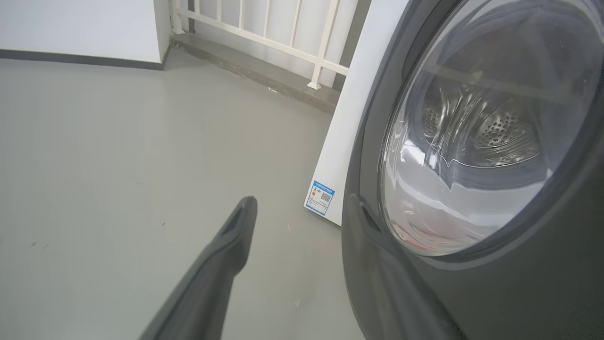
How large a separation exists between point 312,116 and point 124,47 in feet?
3.120

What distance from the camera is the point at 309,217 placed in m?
0.712

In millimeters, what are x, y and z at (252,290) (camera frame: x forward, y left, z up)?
(512, 109, -285)

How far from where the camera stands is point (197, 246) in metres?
0.564

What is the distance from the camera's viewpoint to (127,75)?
1120 millimetres

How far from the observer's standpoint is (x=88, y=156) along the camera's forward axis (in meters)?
0.690

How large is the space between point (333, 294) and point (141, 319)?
1.315 feet

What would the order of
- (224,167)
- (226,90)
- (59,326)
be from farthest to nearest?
(226,90)
(224,167)
(59,326)

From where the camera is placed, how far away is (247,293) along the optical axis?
0.505m

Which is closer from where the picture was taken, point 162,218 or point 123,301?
point 123,301

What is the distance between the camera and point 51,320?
383 millimetres

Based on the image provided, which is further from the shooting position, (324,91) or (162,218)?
(324,91)

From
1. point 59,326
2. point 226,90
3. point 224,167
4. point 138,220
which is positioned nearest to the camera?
point 59,326

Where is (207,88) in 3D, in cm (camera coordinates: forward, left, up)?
(117.7, 48.1, 38.5)

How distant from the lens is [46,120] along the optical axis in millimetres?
764

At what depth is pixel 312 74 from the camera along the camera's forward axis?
4.327 feet

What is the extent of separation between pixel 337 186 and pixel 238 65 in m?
1.005

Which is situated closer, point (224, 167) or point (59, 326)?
point (59, 326)

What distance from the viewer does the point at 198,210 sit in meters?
0.644

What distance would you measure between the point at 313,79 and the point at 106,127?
0.932 metres

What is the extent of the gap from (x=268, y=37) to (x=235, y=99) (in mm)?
430

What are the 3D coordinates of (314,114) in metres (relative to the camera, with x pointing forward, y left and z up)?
(1.219, -0.068, 0.261)

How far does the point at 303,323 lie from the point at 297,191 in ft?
1.256
